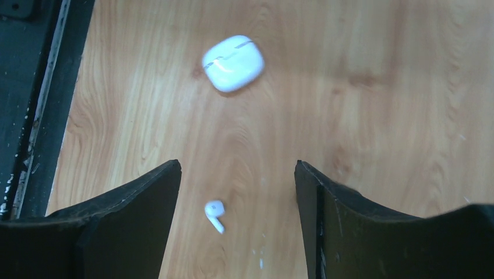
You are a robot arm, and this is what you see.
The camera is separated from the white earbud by 24 cm.
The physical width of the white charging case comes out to 5 cm.
